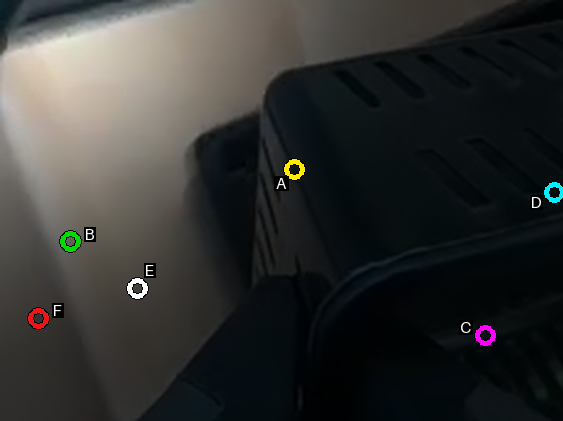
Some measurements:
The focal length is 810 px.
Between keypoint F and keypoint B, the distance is 5.1 cm.
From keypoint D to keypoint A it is 3.2 cm.
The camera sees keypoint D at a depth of 9.4 cm.
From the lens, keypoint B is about 25.3 cm away.
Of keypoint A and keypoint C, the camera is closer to keypoint A.
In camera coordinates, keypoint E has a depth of 26.2 cm.
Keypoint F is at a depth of 29.0 cm.
